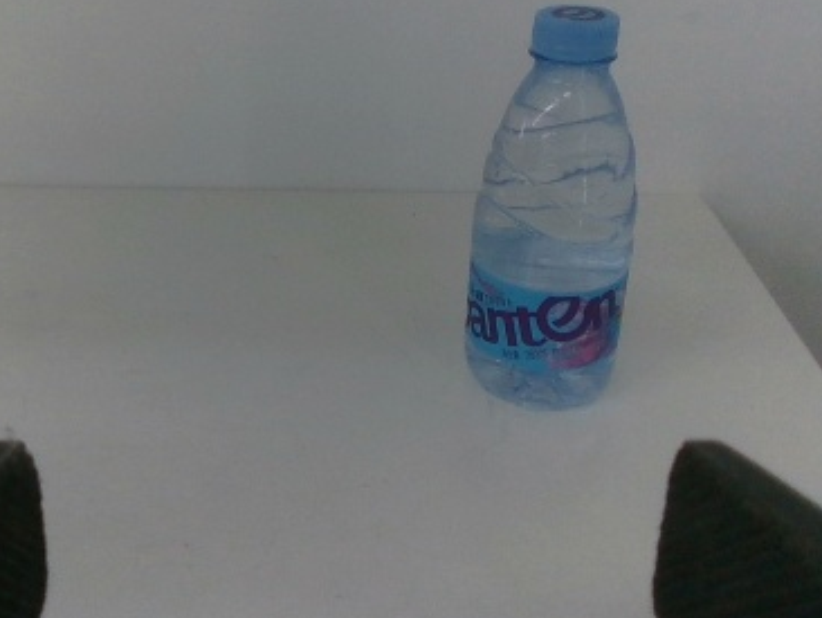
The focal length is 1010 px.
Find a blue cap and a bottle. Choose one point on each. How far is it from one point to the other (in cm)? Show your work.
Blue cap: at (576, 30), depth ≈ 37.8 cm
Bottle: at (555, 205), depth ≈ 40.4 cm
Difference in the image plane ≈ 6.4 cm
Depth difference = 40.4 - 37.8 = 2.6 cm
Straight-line distance = √(difference in the image plane² + depth difference²) = √(6.4² + 2.6²) = 6.9 cm
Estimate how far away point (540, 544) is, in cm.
37.8
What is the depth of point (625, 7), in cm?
58.8
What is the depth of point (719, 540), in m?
0.103
